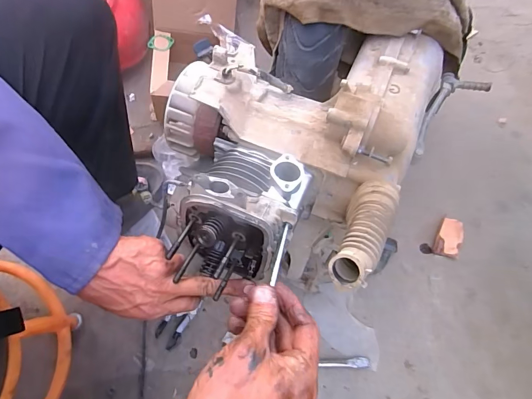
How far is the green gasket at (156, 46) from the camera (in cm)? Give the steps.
Edges: (147, 42), (174, 42)
Actual size ≈ 5.2 cm
Apparent size = 174 − 147 = 27 px
Focal length ≈ 360 px
Distance = focal length × actual size / apparent size = 360 × 5.2 / 27 = 69.3 cm
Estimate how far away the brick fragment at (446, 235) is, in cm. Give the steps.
Edges: (455, 219), (443, 256)
Actual size ≈ 7.7 cm
Apparent size = √((455 − 443)² + (256 − 219)²) = 39 px
Distance = focal length × actual size / apparent size = 360 × 7.7 / 39 = 71.1 cm
